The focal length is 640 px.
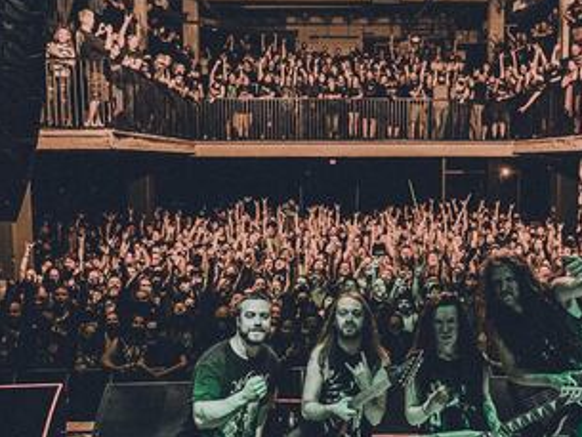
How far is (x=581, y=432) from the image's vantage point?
10.9ft

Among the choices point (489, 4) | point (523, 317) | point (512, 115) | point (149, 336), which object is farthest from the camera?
point (489, 4)

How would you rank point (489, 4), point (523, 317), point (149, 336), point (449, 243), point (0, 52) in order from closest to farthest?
point (523, 317)
point (0, 52)
point (149, 336)
point (449, 243)
point (489, 4)

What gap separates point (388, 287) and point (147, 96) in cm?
617

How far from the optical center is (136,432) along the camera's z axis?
15.8 feet

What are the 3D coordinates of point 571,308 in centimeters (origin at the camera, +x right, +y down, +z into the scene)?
(162, 52, 352)

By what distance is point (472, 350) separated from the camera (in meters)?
3.49

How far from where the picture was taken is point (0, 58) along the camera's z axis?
15.6ft

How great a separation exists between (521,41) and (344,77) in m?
4.82

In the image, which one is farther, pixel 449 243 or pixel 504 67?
pixel 504 67

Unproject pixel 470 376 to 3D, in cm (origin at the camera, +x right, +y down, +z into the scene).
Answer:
(100, 88, 347)

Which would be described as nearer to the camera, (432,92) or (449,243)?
(449,243)

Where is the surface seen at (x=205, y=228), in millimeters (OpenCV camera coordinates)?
(-1473, 164, 11531)

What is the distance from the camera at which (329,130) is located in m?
13.6

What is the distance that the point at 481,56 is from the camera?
17.6 m

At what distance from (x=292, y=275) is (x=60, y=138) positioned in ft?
12.3

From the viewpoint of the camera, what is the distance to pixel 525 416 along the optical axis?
3304mm

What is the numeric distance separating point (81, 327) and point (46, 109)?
13.7 feet

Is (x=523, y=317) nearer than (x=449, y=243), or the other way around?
(x=523, y=317)

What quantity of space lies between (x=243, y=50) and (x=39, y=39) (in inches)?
516

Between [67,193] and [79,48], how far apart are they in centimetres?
461

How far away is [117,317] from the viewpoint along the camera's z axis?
588 centimetres

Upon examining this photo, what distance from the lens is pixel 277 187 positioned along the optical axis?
17829 millimetres
